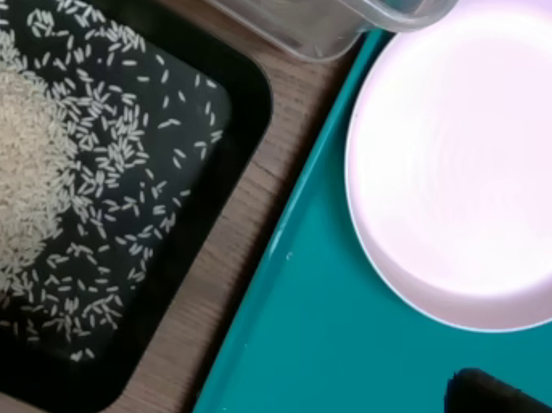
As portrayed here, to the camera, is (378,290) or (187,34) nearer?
(187,34)

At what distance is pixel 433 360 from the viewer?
12.78 inches

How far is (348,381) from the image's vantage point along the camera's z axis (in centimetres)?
31.1

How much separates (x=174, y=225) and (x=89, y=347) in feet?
0.261

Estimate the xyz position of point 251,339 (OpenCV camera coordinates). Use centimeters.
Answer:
(-1.4, 7.4, 29.1)

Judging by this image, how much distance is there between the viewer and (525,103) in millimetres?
314

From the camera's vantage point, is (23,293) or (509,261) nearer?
(23,293)

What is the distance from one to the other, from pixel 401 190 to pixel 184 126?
0.124 metres

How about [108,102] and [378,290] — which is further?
[378,290]

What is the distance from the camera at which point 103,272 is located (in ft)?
0.864

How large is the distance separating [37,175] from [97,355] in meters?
0.101

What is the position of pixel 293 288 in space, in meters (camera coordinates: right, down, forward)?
(0.009, 0.045, 0.294)

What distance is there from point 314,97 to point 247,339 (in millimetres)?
138

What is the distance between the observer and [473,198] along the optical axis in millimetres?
313

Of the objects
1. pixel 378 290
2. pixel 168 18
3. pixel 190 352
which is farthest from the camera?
pixel 378 290

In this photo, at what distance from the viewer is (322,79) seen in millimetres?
287

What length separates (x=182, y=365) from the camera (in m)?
0.285

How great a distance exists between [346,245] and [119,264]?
125mm

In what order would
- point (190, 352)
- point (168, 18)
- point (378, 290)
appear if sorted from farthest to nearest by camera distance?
point (378, 290), point (190, 352), point (168, 18)

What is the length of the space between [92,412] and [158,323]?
0.170 ft

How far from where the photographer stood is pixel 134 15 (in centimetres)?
24.6

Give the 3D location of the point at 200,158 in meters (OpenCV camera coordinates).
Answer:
(-0.040, -0.025, 0.271)

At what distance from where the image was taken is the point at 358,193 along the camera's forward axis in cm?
28.6
